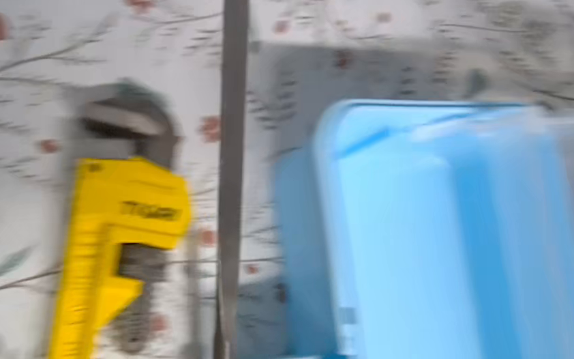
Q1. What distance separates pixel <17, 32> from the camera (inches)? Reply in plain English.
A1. Measured from the camera, pixel <17, 32> is 9.1 in away.

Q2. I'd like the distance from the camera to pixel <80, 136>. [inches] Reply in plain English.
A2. Pixel <80, 136> sits 9.3 in from the camera.

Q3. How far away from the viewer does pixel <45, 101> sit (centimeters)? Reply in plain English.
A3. Pixel <45, 101> appears at a camera distance of 23.0 cm.

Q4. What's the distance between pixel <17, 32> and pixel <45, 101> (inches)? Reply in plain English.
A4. The real-world distance between pixel <17, 32> and pixel <45, 101> is approximately 1.5 in.

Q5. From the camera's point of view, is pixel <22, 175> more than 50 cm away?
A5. No.

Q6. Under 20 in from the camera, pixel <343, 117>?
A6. Yes.

